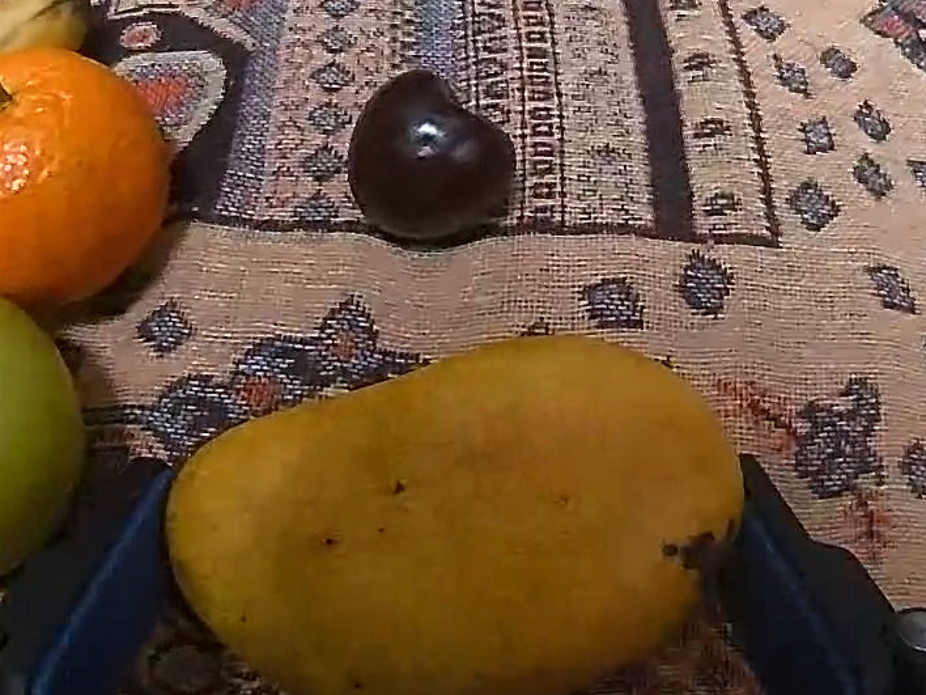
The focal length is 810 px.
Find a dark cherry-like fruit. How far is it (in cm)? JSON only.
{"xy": [429, 156], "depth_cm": 12.8}
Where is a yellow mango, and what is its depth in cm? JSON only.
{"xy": [454, 525], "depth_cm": 8.9}
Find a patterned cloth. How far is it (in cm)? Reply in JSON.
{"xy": [884, 81], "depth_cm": 15.5}
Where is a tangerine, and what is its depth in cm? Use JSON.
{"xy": [35, 169], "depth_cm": 11.4}
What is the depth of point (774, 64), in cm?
15.8
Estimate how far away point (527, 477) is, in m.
0.091
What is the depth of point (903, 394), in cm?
12.5
